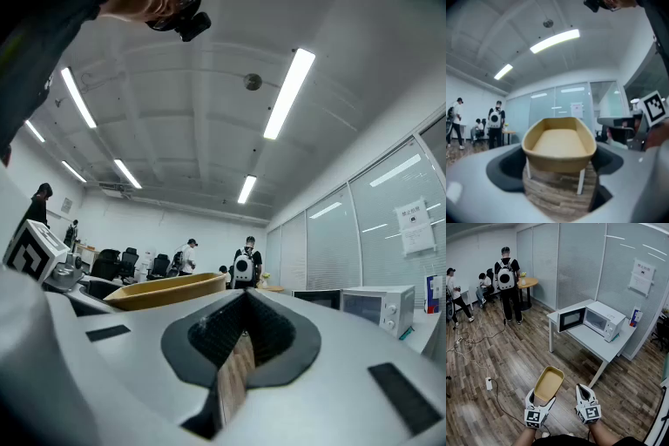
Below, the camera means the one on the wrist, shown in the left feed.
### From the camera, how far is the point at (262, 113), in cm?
191.5 cm

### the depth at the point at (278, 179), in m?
3.281 m

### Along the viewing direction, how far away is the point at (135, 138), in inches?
110.9 in

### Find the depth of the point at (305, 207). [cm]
227.1 cm

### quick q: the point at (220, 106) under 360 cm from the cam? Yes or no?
yes

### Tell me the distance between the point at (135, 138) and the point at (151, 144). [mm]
459 mm

